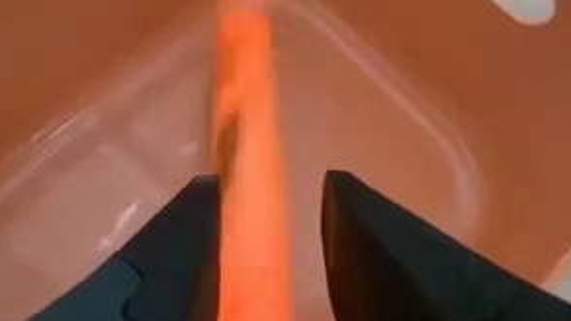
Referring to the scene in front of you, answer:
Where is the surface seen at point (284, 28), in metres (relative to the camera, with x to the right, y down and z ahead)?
(-0.001, -0.048, 0.223)

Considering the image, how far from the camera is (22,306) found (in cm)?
18.0

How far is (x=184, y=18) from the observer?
21.3 centimetres

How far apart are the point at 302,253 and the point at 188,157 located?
0.046 m

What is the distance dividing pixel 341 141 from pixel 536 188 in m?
0.059

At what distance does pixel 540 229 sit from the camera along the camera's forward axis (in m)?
0.192

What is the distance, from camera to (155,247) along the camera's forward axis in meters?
0.075

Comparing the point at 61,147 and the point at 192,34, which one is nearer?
the point at 61,147

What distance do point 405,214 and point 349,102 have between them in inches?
5.14

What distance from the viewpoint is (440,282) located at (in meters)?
0.071

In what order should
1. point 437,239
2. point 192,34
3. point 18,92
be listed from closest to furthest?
1. point 437,239
2. point 18,92
3. point 192,34

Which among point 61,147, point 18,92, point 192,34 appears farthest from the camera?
point 192,34

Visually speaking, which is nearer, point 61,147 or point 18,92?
point 18,92

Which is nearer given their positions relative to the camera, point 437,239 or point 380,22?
point 437,239

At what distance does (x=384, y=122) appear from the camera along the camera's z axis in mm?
217

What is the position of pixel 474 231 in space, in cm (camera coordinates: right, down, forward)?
(5.9, 2.2, 21.1)

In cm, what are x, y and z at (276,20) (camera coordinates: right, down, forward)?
(-0.4, -5.1, 22.4)

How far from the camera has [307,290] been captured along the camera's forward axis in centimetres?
19.7

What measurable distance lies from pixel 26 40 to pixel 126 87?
0.050 m

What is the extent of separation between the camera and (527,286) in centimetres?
7.1

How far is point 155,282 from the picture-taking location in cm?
6.7

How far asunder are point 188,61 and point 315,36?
0.047m
